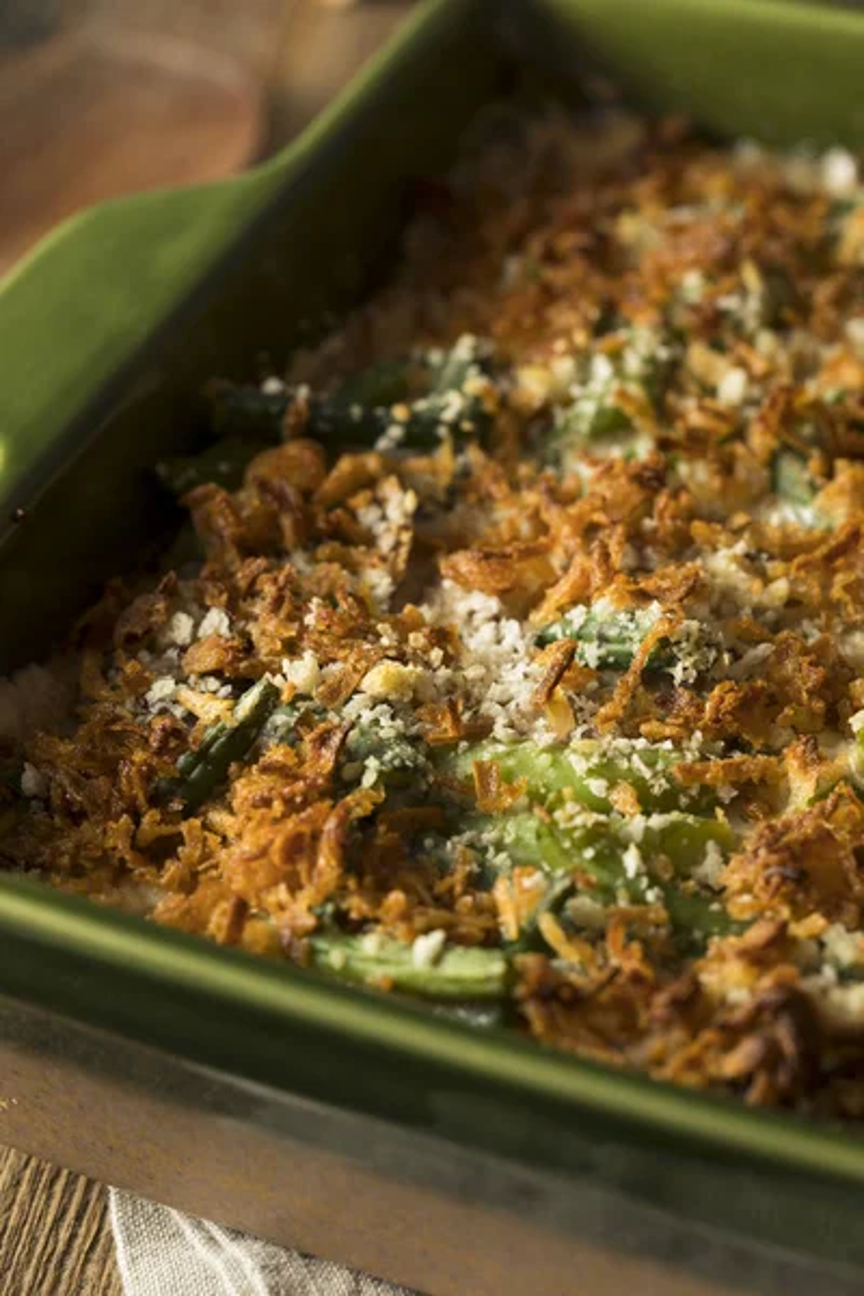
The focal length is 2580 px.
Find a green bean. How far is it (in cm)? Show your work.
Pixel: (368, 405)
Edge pixels: (212, 422), (476, 396)
Apparent size = sqrt((476 - 212)**2 + (422 - 396)**2) = 265 px
True size ~ 5.5 cm
Depth = focal length * true size / apparent size = 2580 * 5.5 / 265 = 53.5 cm
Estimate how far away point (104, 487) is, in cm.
50.2
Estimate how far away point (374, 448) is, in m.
0.534
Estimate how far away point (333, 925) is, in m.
0.432
